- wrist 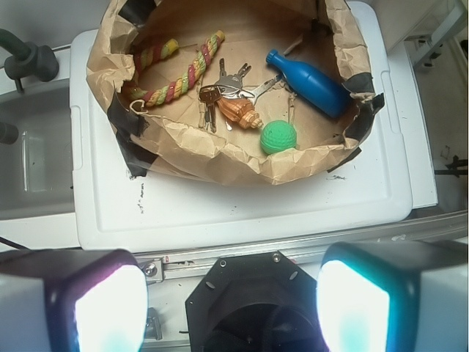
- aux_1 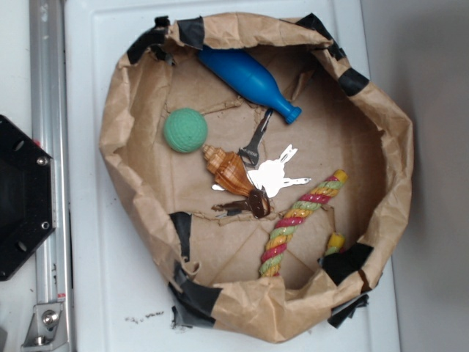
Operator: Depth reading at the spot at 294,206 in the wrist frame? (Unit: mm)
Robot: 284 mm.
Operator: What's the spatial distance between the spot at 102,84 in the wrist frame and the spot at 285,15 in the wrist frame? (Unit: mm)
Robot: 232 mm.
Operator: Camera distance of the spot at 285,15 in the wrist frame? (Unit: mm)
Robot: 283 mm.
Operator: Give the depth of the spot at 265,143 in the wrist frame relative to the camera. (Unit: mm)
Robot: 277 mm.
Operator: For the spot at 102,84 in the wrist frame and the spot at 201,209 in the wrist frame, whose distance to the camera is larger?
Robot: The spot at 201,209 in the wrist frame.
